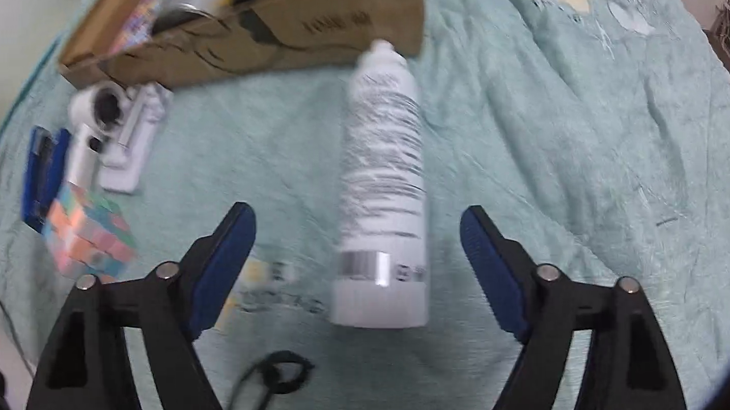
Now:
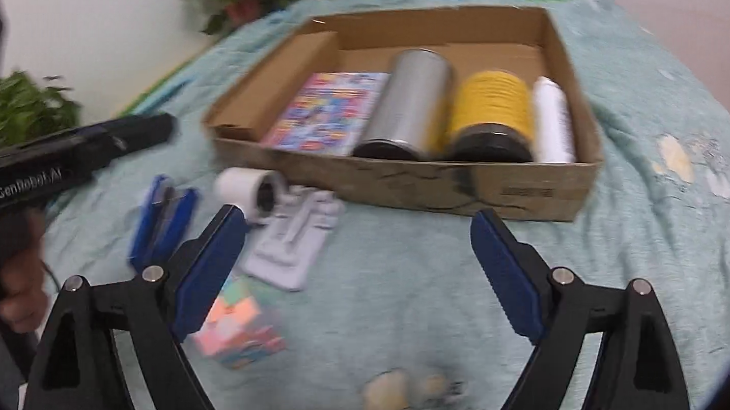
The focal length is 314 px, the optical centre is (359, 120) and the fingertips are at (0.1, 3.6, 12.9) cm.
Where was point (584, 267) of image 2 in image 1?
[431, 110]
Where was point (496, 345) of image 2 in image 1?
[322, 216]
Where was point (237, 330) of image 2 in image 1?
[74, 240]
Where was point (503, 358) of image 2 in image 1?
[335, 235]
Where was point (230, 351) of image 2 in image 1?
[79, 266]
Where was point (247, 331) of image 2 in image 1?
[83, 239]
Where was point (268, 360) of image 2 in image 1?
[123, 271]
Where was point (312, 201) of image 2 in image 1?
[142, 98]
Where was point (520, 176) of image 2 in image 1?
[316, 4]
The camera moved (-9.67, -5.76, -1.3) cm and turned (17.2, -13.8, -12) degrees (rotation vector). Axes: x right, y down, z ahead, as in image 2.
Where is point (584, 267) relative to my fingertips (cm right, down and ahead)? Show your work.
Same point in image 1: (431, 110)
Lens distortion: too large to triangulate
Depth ≈ 18.6 cm
Right of the camera ≈ 18.5 cm
Down from the camera ≈ 12.0 cm
Offset = (right, down, depth) - fingertips = (18.5, 12.0, 18.6) - (0.1, 3.6, 12.9) = (18.4, 8.4, 5.7) cm
Is that point where the fingertips would close? no
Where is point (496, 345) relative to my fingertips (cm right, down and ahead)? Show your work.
Same point in image 1: (322, 216)
Lens distortion: too large to triangulate
Depth ≈ 16.5 cm
Right of the camera ≈ 9.8 cm
Down from the camera ≈ 16.0 cm
Offset = (right, down, depth) - fingertips = (9.8, 16.0, 16.5) - (0.1, 3.6, 12.9) = (9.7, 12.4, 3.6) cm
Is that point where the fingertips would close? no
